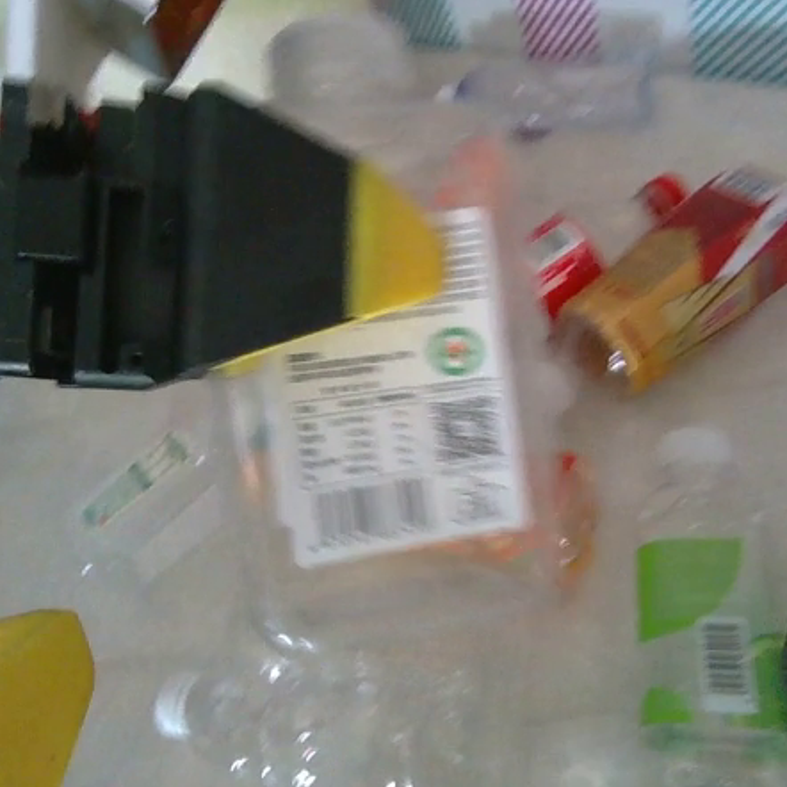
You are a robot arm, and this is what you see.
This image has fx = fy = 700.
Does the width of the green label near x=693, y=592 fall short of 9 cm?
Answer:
Yes.
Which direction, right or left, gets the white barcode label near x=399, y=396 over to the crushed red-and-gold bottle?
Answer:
Right.
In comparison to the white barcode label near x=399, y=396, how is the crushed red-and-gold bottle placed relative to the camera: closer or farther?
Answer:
Farther.
